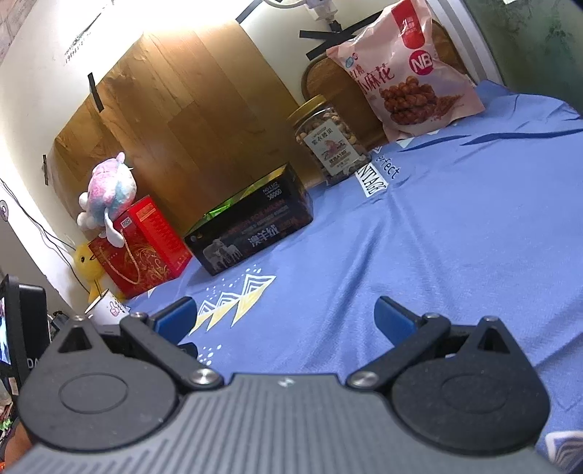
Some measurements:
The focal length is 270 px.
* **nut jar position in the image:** x=332, y=142
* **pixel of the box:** x=251, y=233
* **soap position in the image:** no soap in view
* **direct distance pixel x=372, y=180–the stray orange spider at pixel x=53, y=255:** stray orange spider not found
